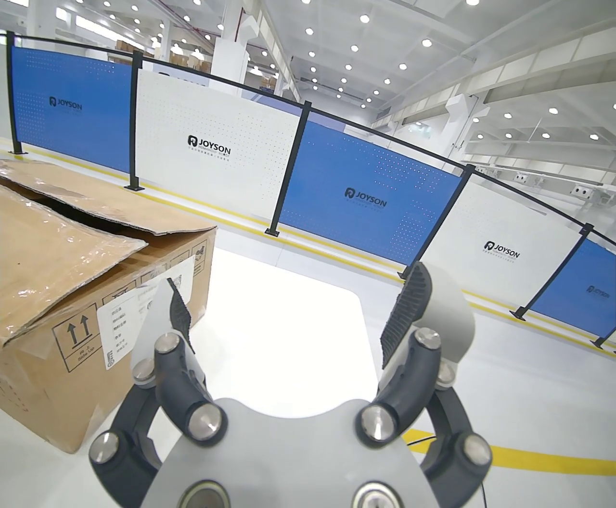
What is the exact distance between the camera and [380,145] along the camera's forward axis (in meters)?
1.971

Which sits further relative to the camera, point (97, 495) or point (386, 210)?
point (386, 210)

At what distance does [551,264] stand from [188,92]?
12.254 ft

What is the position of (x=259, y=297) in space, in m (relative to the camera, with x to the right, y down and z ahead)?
(-0.088, 0.086, 0.476)

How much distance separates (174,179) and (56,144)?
131.2 centimetres

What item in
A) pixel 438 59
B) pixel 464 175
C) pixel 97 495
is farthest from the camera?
pixel 438 59

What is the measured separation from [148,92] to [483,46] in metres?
7.730

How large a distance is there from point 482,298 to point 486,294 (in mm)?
62

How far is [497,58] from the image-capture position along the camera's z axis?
5.367m

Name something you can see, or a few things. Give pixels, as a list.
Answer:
- box (72, 270)

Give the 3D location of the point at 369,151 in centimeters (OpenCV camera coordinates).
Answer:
(57.5, -88.5, 196.1)

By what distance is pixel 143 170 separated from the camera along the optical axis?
2276 millimetres

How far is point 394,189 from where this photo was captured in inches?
81.65

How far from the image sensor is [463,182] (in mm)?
1966

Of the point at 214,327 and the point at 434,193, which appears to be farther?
the point at 434,193

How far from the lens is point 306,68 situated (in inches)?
317.67

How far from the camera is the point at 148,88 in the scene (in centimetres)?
190.2

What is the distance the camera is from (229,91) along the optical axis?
194.2 centimetres
